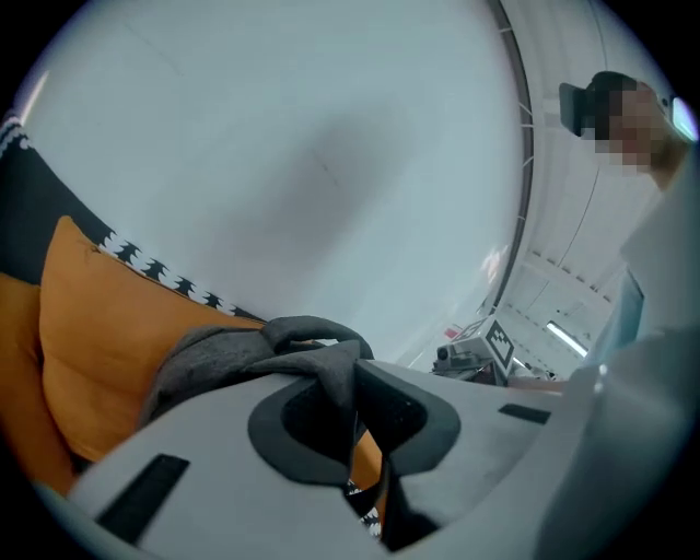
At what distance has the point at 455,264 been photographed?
841 millimetres

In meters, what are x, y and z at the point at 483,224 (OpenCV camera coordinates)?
(0.851, -0.351, 0.852)

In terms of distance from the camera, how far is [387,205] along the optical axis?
429mm

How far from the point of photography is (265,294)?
0.369 meters

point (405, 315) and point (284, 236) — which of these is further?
point (405, 315)

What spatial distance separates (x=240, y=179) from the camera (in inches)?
9.20

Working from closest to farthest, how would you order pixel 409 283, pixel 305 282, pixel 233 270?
pixel 233 270
pixel 305 282
pixel 409 283

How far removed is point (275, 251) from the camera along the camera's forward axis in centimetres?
33.4

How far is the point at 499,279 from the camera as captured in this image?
2.105 m

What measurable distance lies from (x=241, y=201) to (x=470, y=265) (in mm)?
1271

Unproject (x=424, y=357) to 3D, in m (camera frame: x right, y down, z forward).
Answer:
(0.512, 0.528, 1.011)

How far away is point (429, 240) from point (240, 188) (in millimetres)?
622

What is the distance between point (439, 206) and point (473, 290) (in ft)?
3.834

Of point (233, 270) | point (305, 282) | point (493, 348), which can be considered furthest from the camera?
point (305, 282)

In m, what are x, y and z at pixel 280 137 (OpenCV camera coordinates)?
(-0.125, -0.258, 0.230)

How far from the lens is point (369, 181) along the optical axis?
36.7 cm

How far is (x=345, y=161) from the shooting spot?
0.315 metres

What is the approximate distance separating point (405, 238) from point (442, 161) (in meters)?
0.313

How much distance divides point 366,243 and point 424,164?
31.7 cm

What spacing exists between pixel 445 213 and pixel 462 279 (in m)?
0.633

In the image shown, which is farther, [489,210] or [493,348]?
[489,210]

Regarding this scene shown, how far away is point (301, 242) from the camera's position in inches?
14.04

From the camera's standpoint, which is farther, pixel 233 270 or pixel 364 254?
pixel 364 254
